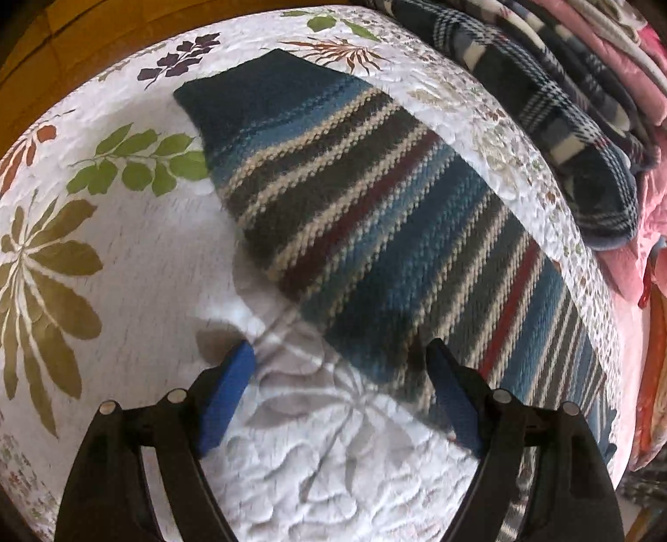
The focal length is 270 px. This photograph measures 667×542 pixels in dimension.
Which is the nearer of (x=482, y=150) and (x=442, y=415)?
(x=442, y=415)

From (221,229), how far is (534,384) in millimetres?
218

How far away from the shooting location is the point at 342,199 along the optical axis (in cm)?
12.9

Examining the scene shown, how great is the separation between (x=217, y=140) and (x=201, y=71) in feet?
0.304

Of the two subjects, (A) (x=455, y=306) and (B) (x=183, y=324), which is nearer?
(B) (x=183, y=324)

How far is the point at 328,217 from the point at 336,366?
6.9 cm

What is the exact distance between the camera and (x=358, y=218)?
0.129 m

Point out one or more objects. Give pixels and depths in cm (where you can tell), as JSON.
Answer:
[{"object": "wooden floor", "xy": [78, 16]}, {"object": "white quilt", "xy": [120, 273], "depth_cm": 9.9}, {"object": "dark blue cuff", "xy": [247, 90], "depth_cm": 13.5}]

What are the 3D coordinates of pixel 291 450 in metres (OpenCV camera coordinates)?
(-0.019, 0.082, 0.101)

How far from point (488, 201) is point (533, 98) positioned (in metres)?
0.170

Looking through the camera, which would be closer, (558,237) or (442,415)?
(442,415)

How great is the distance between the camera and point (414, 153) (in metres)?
0.149

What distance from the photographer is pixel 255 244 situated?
12.0 cm

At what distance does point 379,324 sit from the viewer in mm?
121

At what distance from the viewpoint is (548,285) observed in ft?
0.508

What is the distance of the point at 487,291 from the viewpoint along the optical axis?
0.460 ft

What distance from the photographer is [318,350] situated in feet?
0.379

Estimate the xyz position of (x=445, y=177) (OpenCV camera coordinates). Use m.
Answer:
(0.070, -0.059, 0.150)
